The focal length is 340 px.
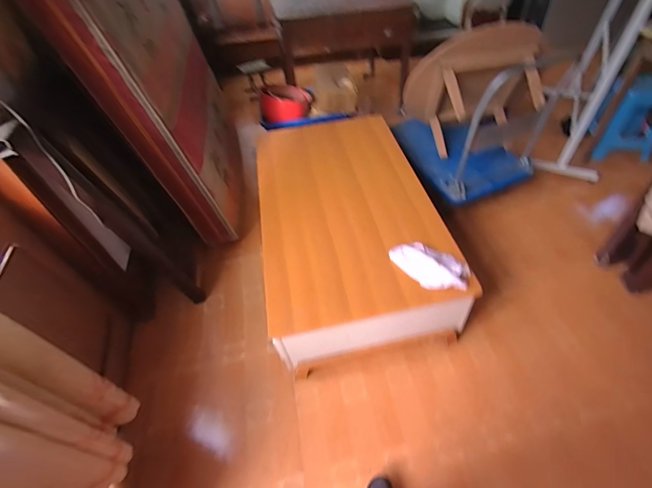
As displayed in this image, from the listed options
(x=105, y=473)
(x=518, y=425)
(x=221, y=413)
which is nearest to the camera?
(x=105, y=473)

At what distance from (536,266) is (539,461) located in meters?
0.98

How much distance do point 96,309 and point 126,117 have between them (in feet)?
2.85

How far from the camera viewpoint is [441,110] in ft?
6.25

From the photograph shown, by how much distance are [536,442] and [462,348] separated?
0.41 metres

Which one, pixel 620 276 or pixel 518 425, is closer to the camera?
pixel 518 425

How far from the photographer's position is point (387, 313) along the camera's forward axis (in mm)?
1214

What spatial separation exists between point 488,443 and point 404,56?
240.7 centimetres

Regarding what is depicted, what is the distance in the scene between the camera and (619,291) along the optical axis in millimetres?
1548

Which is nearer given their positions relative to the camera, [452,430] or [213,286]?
[452,430]

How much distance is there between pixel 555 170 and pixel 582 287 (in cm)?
82.3

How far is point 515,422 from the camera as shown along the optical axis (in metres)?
1.22

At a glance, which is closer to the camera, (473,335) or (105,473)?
(105,473)

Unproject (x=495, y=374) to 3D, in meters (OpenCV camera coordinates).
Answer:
(0.706, 0.541, 1.346)

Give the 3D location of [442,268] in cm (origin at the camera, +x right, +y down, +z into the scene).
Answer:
(43.9, 9.1, 122.7)

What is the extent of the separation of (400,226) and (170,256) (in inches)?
46.44

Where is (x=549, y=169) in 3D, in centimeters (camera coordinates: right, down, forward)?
(144.2, -47.8, 207.5)

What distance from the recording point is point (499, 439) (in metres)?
1.20

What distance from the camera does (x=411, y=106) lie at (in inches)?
78.79

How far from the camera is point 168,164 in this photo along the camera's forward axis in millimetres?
1632

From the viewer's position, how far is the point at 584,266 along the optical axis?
170.5 centimetres

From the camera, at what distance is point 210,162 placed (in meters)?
1.85

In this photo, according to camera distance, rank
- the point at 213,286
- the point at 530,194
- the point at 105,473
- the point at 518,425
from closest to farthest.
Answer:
1. the point at 105,473
2. the point at 518,425
3. the point at 213,286
4. the point at 530,194
